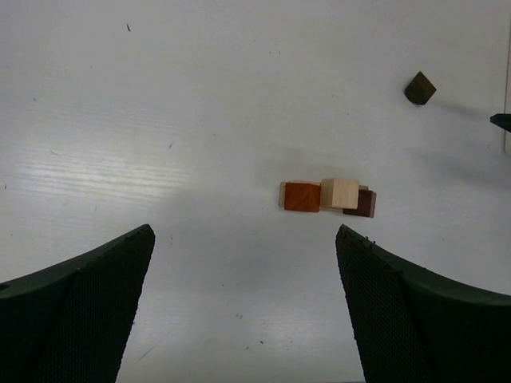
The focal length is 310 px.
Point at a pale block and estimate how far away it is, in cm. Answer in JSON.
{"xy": [339, 193], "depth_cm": 32.0}
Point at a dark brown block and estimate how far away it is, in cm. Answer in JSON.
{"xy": [419, 91], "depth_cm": 41.7}
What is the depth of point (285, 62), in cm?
38.5
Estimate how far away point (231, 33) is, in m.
0.368
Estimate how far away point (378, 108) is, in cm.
41.7
